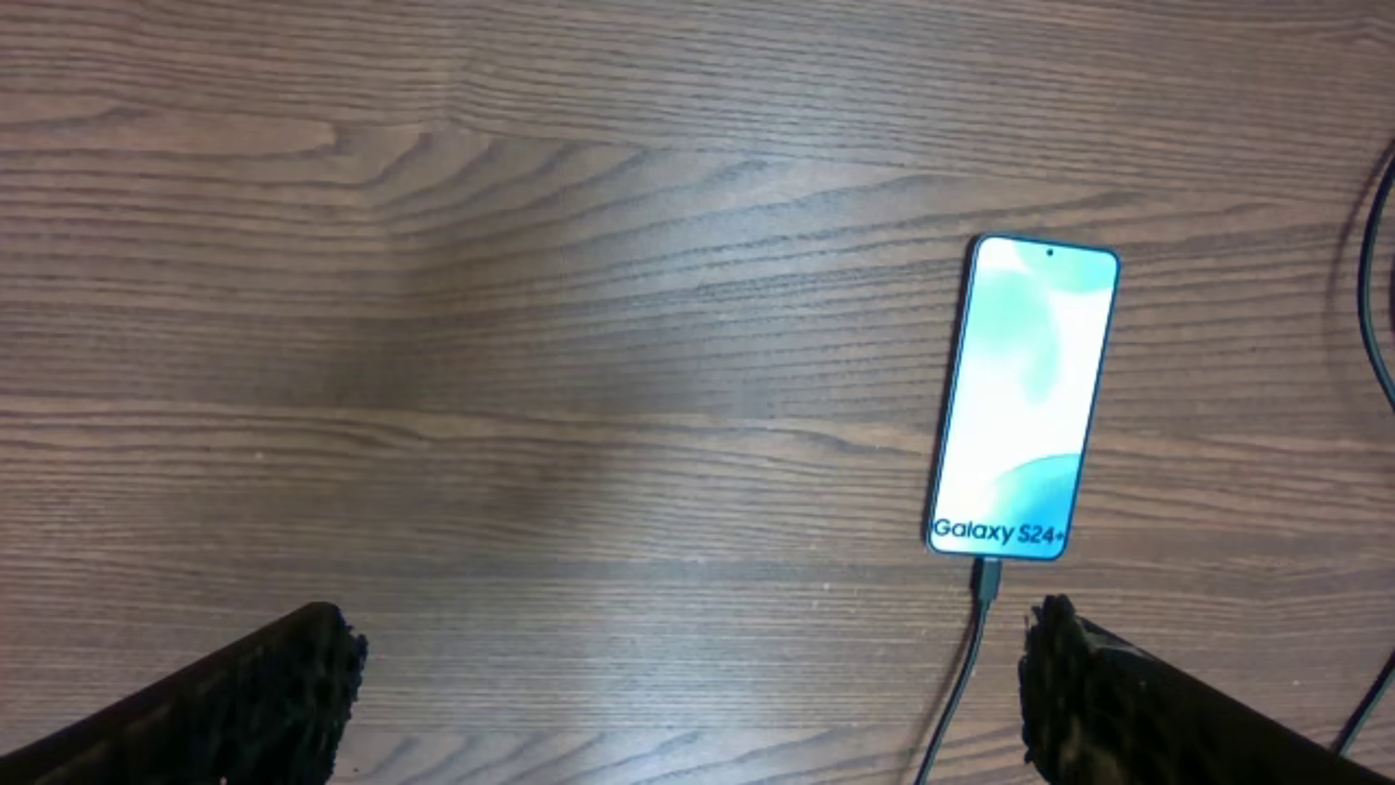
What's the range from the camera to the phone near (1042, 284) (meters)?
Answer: Depth: 0.336 m.
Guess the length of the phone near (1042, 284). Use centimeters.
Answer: Roughly 15.6 cm at its longest.
